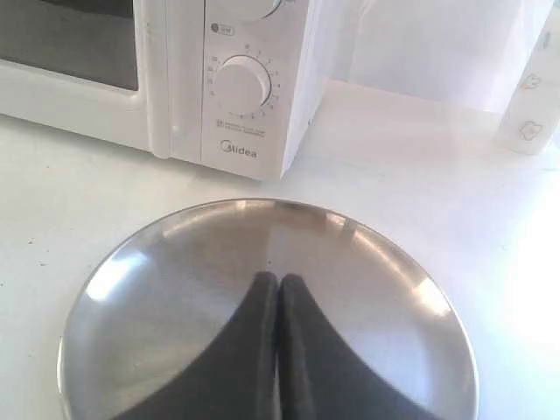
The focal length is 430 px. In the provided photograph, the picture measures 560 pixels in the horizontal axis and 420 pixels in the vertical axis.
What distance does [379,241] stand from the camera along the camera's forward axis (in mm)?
332

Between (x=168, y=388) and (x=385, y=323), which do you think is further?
(x=385, y=323)

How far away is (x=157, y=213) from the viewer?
14.52 inches

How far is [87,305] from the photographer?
266mm

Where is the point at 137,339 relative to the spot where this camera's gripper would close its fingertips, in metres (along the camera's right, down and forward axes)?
(-0.082, 0.057, 0.135)

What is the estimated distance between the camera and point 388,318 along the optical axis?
0.928ft

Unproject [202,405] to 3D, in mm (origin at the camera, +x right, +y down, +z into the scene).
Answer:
(-11, 30, 60)

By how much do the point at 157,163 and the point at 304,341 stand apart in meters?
0.38

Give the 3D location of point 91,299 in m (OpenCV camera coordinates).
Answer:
(-0.116, 0.069, 0.270)

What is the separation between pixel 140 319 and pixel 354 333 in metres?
0.13

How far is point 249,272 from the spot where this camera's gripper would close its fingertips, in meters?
0.19

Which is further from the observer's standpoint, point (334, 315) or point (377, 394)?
point (334, 315)

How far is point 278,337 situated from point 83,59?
0.37m

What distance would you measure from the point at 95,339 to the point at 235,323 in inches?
7.86

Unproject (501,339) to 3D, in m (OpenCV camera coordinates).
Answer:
(0.144, 0.098, 0.282)

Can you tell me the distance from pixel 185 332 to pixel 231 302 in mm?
35

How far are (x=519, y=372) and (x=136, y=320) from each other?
0.23 meters

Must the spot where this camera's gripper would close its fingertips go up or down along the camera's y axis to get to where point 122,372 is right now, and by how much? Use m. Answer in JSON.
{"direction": "down", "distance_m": 0.069}

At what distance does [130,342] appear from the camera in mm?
253

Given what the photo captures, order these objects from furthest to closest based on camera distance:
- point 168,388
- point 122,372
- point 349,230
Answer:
point 349,230 → point 122,372 → point 168,388

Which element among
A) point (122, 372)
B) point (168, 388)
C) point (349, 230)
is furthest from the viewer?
point (349, 230)

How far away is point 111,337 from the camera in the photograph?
25.5 centimetres

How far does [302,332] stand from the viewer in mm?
85

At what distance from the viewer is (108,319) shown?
26.4 cm

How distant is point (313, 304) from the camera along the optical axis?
0.314ft

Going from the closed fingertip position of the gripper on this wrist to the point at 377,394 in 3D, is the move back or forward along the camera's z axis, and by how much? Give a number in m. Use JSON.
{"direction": "back", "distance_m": 0.054}
